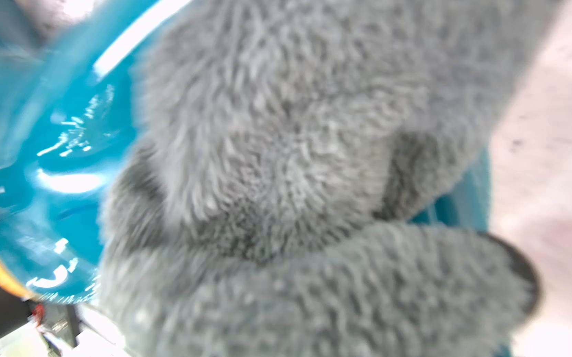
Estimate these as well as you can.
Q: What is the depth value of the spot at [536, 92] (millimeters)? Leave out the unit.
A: 81
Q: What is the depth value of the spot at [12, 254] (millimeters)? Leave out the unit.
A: 118
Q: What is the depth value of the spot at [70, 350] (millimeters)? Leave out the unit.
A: 250
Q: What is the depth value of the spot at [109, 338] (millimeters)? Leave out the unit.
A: 211
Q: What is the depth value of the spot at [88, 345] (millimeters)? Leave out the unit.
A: 233
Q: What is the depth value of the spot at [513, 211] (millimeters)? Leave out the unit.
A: 89
